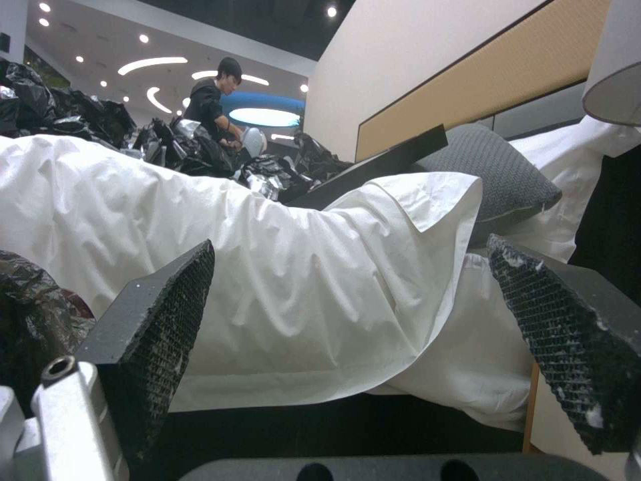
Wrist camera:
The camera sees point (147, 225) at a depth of 43 cm.
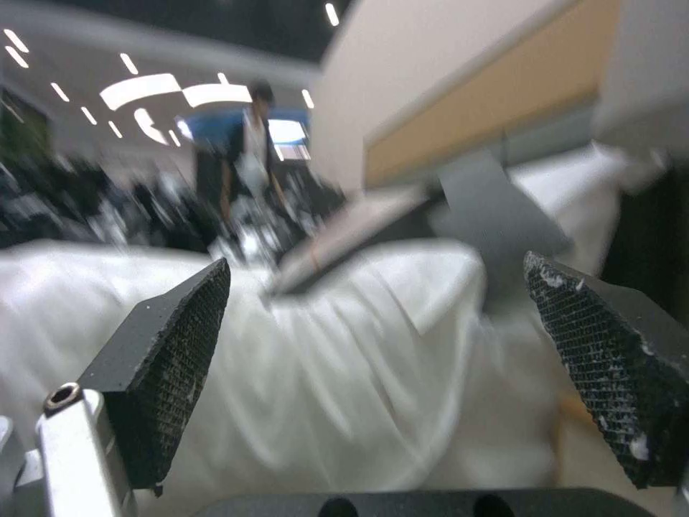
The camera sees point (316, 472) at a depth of 42 cm.
